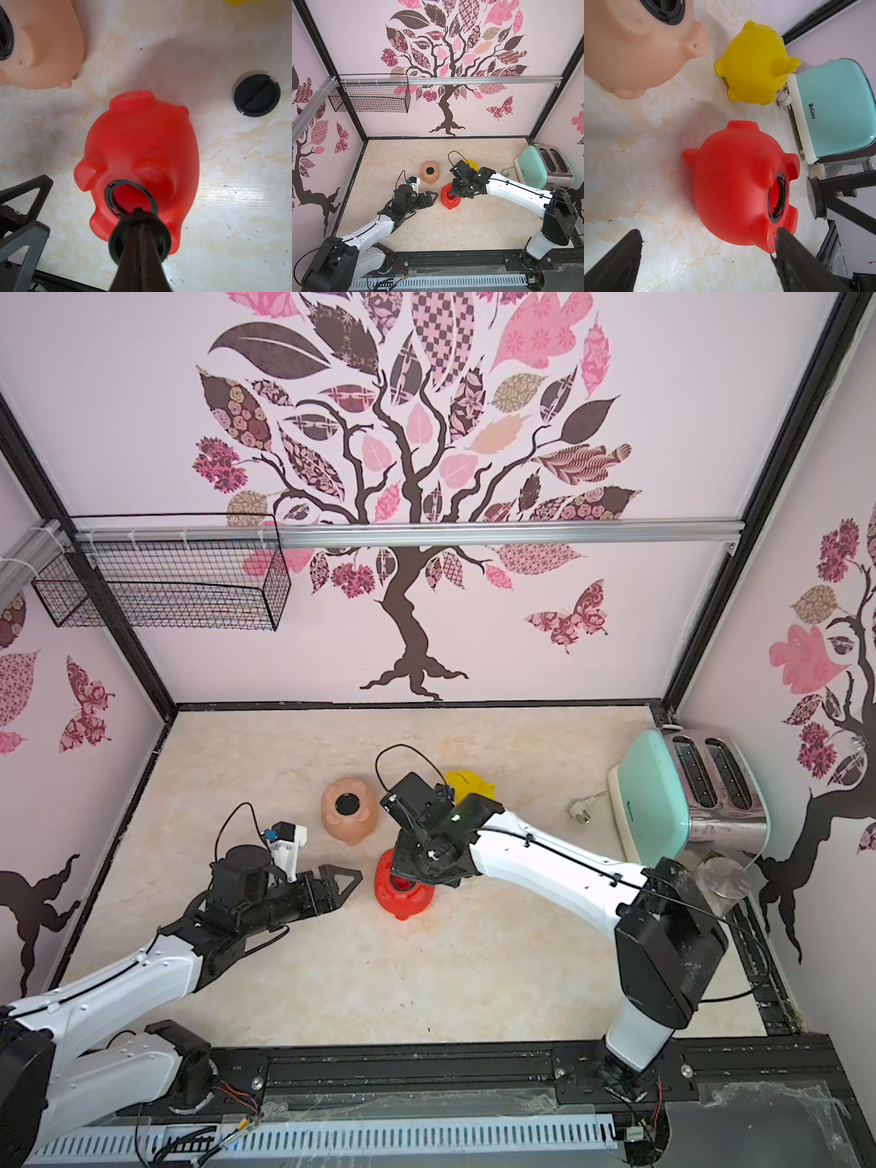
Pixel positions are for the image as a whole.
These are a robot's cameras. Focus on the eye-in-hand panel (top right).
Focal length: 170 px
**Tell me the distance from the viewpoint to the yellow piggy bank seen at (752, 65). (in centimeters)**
25.2

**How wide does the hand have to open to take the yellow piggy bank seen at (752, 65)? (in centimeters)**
10.8

